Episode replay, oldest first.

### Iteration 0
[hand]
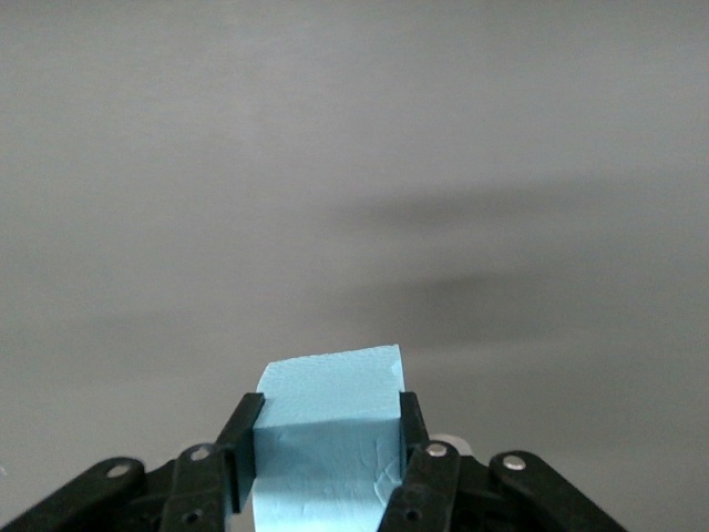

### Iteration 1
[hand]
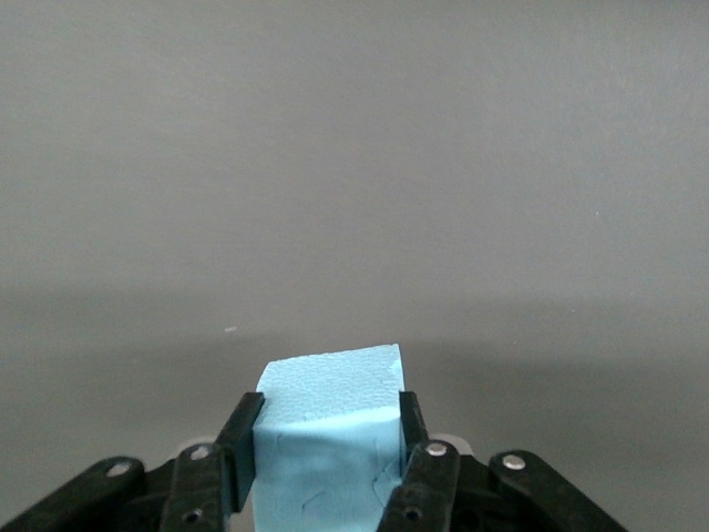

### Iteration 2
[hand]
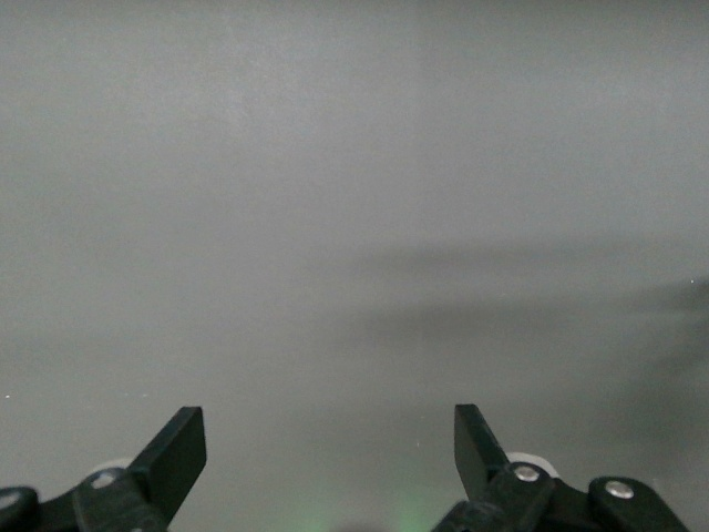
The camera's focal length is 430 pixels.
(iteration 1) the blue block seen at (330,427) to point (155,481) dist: 51 mm
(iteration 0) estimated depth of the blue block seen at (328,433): 138 mm
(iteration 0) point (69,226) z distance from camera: 413 mm
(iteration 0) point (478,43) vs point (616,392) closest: Point (478,43)
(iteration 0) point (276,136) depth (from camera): 388 mm
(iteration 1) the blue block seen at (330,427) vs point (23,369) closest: The blue block seen at (330,427)
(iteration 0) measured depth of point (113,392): 473 mm
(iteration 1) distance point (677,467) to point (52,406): 550 mm
